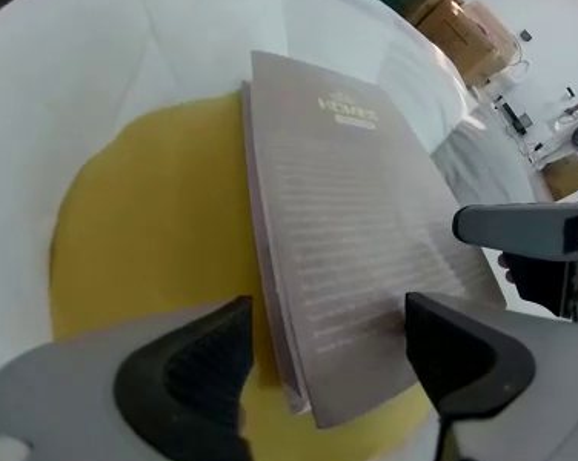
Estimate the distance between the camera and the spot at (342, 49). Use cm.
I'd estimate 28.0 centimetres.
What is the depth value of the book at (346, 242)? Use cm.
Estimated at 10.3 centimetres.
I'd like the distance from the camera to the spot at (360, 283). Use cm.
It's 9.8 centimetres away.
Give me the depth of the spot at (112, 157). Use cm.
Maybe 14.3 centimetres.
